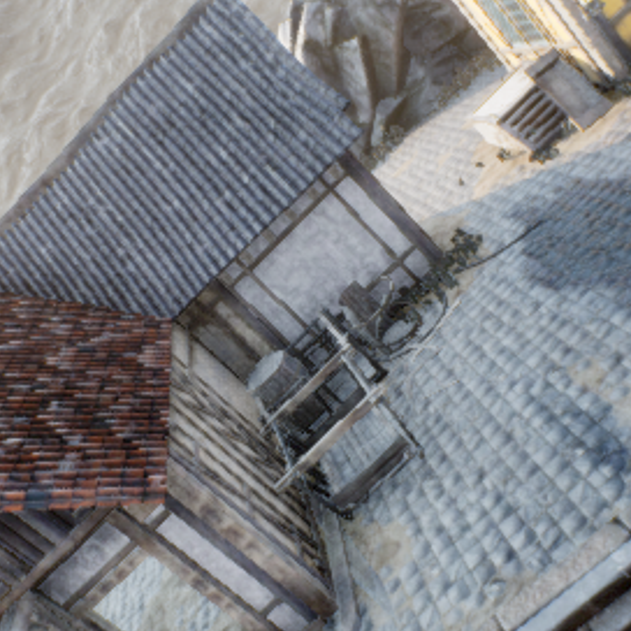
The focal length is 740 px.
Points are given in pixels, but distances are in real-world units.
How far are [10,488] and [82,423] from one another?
56.4 inches

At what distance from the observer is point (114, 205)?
1271cm

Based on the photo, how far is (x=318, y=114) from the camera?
38.6 ft

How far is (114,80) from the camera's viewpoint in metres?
71.7

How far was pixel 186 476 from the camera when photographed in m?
8.06

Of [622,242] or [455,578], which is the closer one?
[455,578]

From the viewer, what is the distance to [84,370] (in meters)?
9.74

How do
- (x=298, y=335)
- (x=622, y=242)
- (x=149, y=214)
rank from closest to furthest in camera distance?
1. (x=622, y=242)
2. (x=149, y=214)
3. (x=298, y=335)

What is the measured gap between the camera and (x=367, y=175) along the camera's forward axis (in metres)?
12.7

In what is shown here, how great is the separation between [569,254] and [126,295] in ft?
22.8

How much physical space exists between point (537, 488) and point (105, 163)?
8.97m

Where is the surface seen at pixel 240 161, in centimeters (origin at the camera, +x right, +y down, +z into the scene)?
(-129, -253, 1215)

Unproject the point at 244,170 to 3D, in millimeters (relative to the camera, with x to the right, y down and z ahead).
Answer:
(-1207, -2354, 12049)

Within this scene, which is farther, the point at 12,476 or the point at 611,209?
the point at 611,209

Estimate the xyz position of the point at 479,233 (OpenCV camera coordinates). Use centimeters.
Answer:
(279, -144, 1341)

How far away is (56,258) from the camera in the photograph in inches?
509

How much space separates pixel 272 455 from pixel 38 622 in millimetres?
4393

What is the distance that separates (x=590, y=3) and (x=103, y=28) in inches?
3006

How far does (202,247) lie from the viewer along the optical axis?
39.5 ft

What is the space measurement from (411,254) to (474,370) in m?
3.41

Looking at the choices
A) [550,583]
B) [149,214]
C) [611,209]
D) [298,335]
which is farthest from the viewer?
[298,335]

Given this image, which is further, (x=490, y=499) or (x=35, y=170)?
(x=35, y=170)

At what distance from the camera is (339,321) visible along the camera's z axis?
43.3 feet
